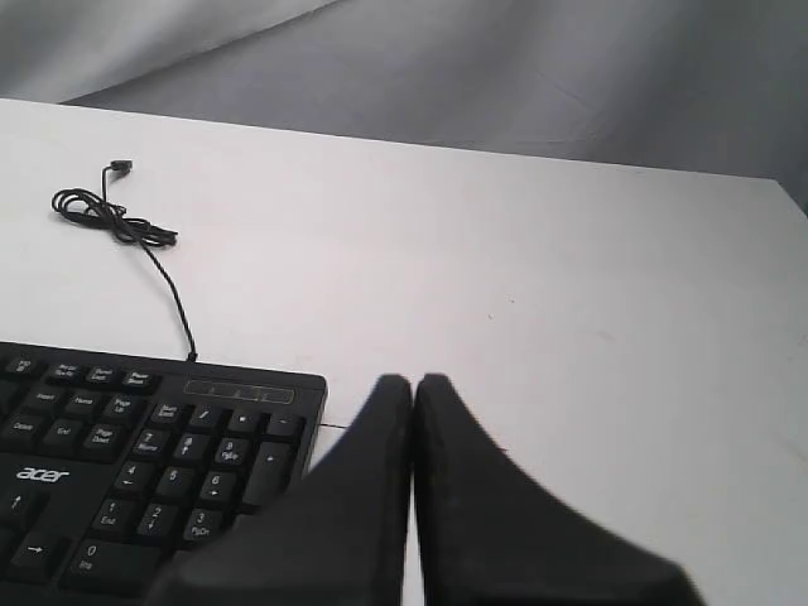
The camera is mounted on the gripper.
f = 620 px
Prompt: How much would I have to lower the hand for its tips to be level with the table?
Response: I'd estimate 6.8 inches.

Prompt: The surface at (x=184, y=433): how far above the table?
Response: It's 1.0 inches up.

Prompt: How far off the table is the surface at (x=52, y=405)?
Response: It's 1.0 inches up.

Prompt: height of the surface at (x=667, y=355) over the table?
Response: Its height is 0.0 inches.

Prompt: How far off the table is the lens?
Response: It's 10.6 inches up.

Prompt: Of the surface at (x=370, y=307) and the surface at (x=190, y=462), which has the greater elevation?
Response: The surface at (x=190, y=462) is higher.

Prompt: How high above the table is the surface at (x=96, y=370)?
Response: It's 1.1 inches up.

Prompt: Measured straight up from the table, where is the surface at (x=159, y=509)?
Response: Its height is 1.0 inches.

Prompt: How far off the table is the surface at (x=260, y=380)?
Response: It's 0.8 inches up.

